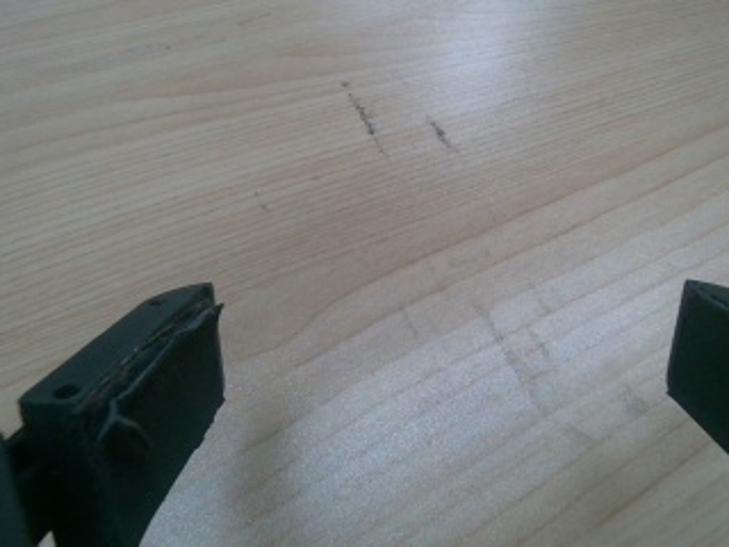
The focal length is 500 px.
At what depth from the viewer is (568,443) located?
0.367 feet

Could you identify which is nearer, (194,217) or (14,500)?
(14,500)

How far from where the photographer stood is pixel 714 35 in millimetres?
192

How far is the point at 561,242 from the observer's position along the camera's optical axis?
14.1 centimetres

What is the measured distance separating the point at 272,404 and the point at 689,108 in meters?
0.17

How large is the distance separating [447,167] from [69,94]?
13.9 centimetres

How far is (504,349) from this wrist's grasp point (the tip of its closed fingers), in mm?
26

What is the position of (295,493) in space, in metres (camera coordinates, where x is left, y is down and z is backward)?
(0.015, 0.049, -0.110)

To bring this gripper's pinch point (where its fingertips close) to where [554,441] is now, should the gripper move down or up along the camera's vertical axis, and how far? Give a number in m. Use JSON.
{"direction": "down", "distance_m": 0.032}

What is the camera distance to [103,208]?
0.508 ft

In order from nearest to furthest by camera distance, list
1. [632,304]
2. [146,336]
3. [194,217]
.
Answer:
[146,336], [632,304], [194,217]

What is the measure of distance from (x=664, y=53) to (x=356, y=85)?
0.12 metres

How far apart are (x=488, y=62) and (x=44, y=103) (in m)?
0.16

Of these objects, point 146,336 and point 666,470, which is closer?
point 146,336

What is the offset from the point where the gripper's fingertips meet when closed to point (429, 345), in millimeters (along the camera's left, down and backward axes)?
(-1, 11, -14)

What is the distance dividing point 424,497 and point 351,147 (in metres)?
0.11

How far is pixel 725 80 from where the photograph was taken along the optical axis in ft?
0.58

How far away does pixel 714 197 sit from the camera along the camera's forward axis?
14.8 cm

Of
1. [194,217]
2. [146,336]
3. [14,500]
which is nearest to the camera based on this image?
[14,500]

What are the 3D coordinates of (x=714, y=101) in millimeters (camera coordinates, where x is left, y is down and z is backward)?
(-127, -63, -171)

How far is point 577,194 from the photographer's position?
0.494 feet

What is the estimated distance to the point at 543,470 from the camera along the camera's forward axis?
0.11m

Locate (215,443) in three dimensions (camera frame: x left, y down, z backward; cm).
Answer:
(3.4, 3.9, -11.7)

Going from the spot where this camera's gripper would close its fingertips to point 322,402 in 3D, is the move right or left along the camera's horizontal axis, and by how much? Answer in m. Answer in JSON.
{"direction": "left", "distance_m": 0.026}

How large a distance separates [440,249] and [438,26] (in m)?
0.11

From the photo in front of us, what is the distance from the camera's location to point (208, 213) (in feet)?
0.50

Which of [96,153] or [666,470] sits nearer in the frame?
[666,470]
